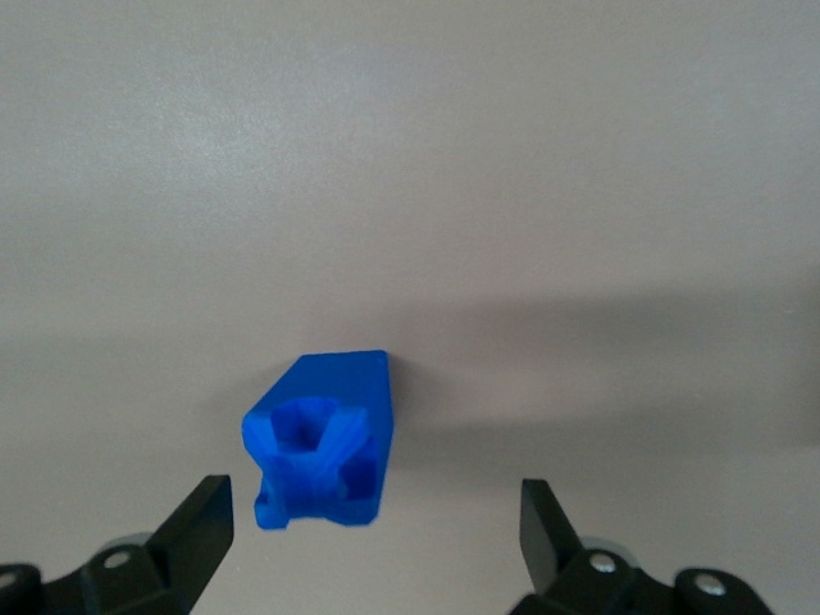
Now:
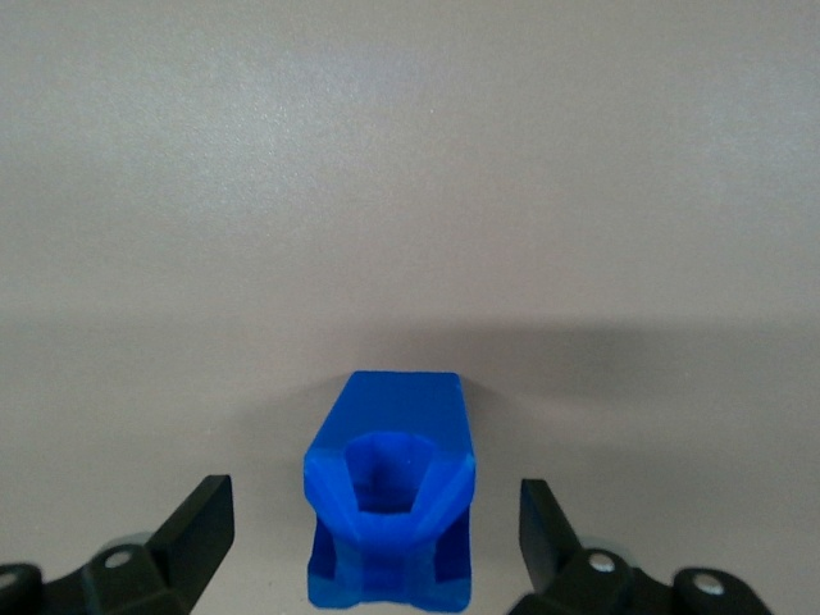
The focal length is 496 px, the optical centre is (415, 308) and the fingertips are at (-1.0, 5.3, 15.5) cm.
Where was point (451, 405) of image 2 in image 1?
[369, 374]
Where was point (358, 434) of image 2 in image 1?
[284, 401]
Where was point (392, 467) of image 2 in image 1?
[313, 424]
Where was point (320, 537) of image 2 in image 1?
[263, 480]
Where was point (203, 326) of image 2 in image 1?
[174, 329]
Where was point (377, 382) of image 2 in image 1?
[317, 362]
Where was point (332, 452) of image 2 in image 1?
[261, 414]
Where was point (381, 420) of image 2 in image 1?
[306, 390]
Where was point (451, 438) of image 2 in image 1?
[355, 398]
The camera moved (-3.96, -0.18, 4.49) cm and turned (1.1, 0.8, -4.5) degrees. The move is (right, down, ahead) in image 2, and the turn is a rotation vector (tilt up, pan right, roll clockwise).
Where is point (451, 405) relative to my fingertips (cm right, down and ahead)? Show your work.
In image 1: (369, 374)
Lens distortion: small
Corrected for the turn = (369, 374) rotated by (-1.1, -0.8, 4.5) degrees = (356, 380)
Parallax in x = 356 - 451 = -95 px
Pixels from centre = 356 - 415 = -59 px
Depth = (focal length · move right - pixels from centre · move ahead) / parallax = (496 · (-3.96) - (-59) · 4.49) / (-95) = (-1964.16 - (-264.91)) / (-95) = -1699.25 / (-95) = 17.9 cm
Right of the camera = (x - centre x) · depth / focal length = (451 - 415) · 17.9 / 496 = 1.3 cm
Down from the camera = (y - centre y) · depth / focal length = (405 - 308) · 17.9 / 496 = 3.5 cm
From the fingertips = (right, down, depth) - fingertips = (1.3, 3.5, 17.9) - (-1.0, 5.3, 15.5) = (2.3, -1.8, 2.4) cm
Is that point where the fingertips would close? no
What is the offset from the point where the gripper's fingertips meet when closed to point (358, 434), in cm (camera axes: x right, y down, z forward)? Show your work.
In image 1: (284, 401)
Lens distortion: small
Corrected for the turn = (284, 401) rotated by (-1.1, -0.8, 4.5) degrees = (269, 400)
Parallax in x = 269 - 358 = -89 px
Pixels from centre = 269 - 415 = -146 px
Depth = (focal length · move right - pixels from centre · move ahead) / parallax = (496 · (-3.96) - (-146) · 4.49) / (-89) = (-1964.16 - (-655.54)) / (-89) = -1308.62 / (-89) = 14.7 cm
Right of the camera = (x - centre x) · depth / focal length = (358 - 415) · 14.7 / 496 = -1.7 cm
Down from the camera = (y - centre y) · depth / focal length = (434 - 308) · 14.7 / 496 = 3.7 cm
From the fingertips = (right, down, depth) - fingertips = (-1.7, 3.7, 14.7) - (-1.0, 5.3, 15.5) = (-0.7, -1.6, -0.8) cm
Is that point where the fingertips would close? maybe
